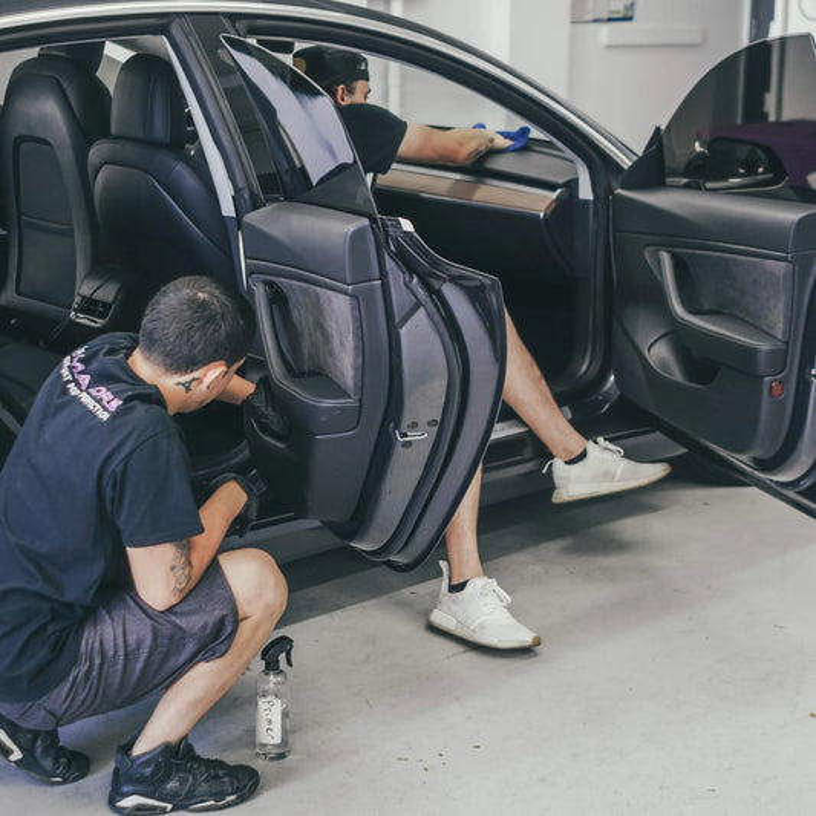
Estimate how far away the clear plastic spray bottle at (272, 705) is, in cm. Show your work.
Edges: (276, 636), (271, 760)
Actual size ≈ 22.9 cm
Size in pixels = √((276 - 271)² + (760 - 636)²) = 124 px
Focal length ≈ 1240 px
Distance = focal length × actual size / size in pixels = 1240 × 22.9 / 124 = 229.0 cm
